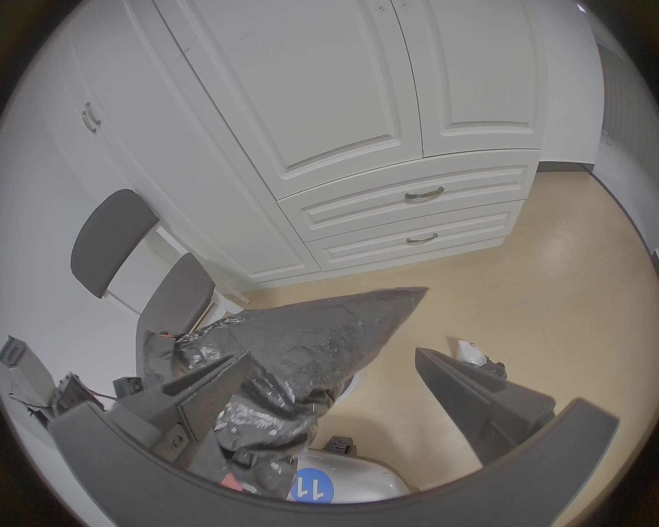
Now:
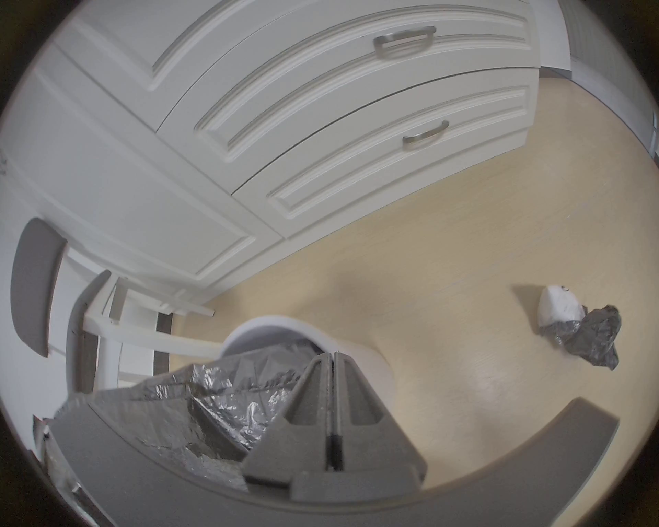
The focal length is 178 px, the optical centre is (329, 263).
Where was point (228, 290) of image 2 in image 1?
[267, 289]
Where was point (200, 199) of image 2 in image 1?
[285, 239]
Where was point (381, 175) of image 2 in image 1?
[390, 253]
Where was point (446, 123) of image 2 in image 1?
[436, 234]
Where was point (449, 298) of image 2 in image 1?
[408, 333]
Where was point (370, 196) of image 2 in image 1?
[381, 261]
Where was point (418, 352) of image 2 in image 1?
[383, 357]
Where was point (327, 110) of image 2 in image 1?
[371, 221]
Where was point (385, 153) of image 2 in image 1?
[395, 244]
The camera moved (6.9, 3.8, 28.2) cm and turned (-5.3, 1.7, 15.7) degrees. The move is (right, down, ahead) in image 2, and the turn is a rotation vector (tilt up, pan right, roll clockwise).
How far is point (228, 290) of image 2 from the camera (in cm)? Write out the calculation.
Match in image 1: (267, 289)
Lens distortion: too large to triangulate
Estimated depth ≈ 63.1 cm
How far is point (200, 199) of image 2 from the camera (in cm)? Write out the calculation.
Match in image 1: (285, 239)
Lens distortion: too large to triangulate
Estimated depth ≈ 29.9 cm
